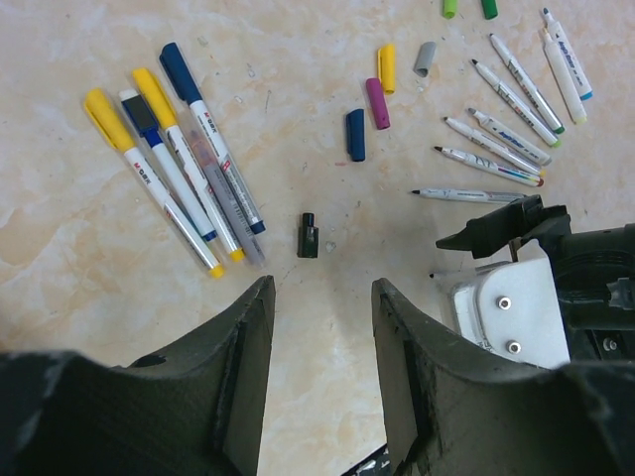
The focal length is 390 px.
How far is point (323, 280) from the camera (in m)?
0.300
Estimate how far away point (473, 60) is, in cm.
37.4
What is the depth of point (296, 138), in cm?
30.0
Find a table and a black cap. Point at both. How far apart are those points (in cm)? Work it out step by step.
Table: pixel (80, 268), depth ≈ 23.7 cm
Black cap: pixel (308, 236), depth ≈ 28.4 cm
Gap across the image ≈ 14.0 cm
Depth gap = 28.4 − 23.7 = 4.7 cm
Total distance = √(gap across the image² + depth gap²) = √(14.0² + 4.7²) = 14.8 cm
